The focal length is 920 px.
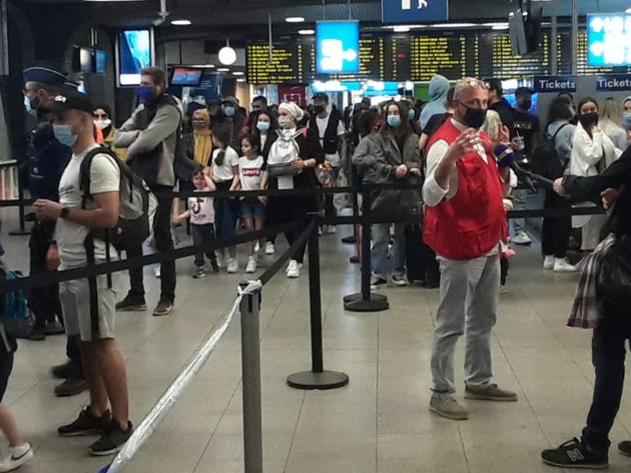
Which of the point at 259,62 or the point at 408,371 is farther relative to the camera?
the point at 259,62

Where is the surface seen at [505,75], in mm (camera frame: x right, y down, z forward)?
(4910, -4157, 23506)

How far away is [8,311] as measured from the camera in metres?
4.45

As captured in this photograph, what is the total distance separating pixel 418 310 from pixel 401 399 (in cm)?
250

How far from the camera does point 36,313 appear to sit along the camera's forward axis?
6632 millimetres

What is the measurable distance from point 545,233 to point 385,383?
4.74m

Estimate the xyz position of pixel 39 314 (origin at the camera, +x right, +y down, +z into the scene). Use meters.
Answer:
(-1.97, 0.55, 6.62)

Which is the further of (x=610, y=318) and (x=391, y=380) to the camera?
(x=391, y=380)

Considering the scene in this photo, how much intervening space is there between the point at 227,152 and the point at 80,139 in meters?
6.01

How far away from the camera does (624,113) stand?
29.0 ft

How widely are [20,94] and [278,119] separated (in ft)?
30.7

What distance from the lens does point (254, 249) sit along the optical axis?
10.2 meters

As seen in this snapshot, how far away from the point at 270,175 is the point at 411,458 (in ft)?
19.9

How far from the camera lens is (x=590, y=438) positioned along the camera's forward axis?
167 inches

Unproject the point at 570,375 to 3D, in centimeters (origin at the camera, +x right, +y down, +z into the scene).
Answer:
(159, 86, 576)

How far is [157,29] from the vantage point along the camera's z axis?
2452 centimetres

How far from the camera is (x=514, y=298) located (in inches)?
324

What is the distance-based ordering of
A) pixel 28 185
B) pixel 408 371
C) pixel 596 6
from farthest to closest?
1. pixel 596 6
2. pixel 28 185
3. pixel 408 371

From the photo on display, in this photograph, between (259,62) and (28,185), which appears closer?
(28,185)

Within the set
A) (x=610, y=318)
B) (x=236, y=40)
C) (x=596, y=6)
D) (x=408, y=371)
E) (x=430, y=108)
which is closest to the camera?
(x=610, y=318)

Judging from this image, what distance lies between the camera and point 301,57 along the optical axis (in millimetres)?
23779

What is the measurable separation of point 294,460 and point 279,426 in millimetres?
494

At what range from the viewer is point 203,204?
9.77 m
